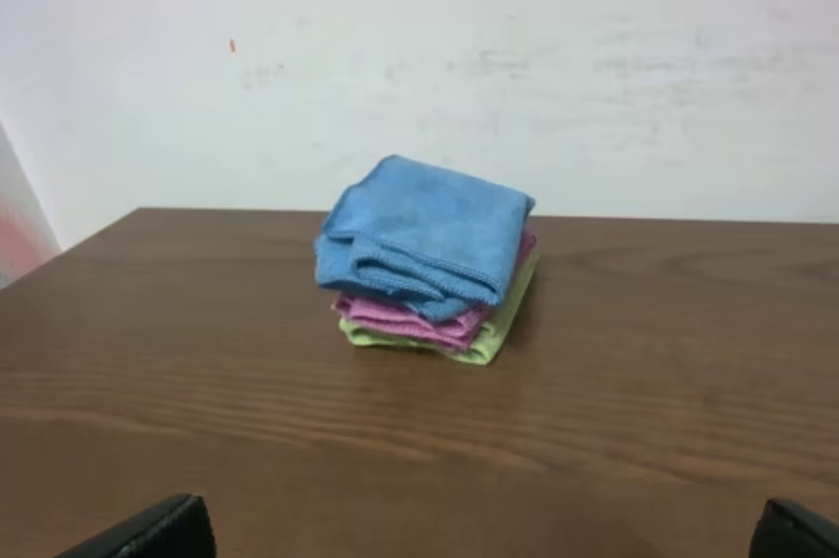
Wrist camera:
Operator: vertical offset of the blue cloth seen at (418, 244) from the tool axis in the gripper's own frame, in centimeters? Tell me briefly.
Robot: Move the gripper 5 cm down.
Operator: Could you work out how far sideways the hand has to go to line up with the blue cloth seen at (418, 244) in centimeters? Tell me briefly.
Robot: It comes to 4 cm left.
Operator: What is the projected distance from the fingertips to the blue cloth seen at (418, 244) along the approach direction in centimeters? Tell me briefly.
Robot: Approximately 29 cm.
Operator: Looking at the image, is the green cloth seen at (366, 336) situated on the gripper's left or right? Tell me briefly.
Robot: That's left.
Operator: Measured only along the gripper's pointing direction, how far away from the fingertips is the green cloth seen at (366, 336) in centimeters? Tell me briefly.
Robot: Around 31 cm forward.
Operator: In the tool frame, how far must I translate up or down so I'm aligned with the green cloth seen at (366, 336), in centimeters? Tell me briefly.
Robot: Shift 13 cm down.
